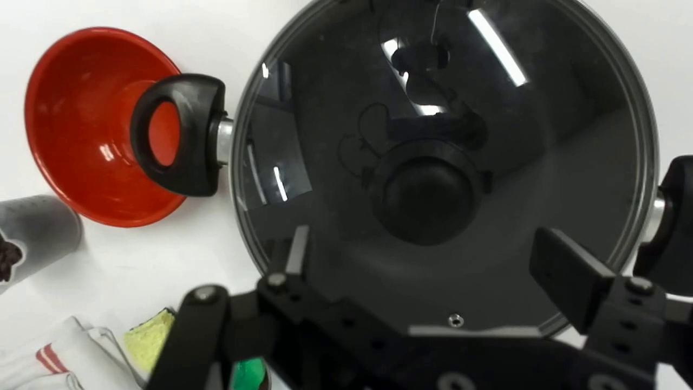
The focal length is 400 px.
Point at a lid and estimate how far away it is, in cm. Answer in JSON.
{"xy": [446, 122], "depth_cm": 23.6}
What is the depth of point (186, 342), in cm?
9.1
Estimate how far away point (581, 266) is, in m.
0.128
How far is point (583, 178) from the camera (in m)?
0.234
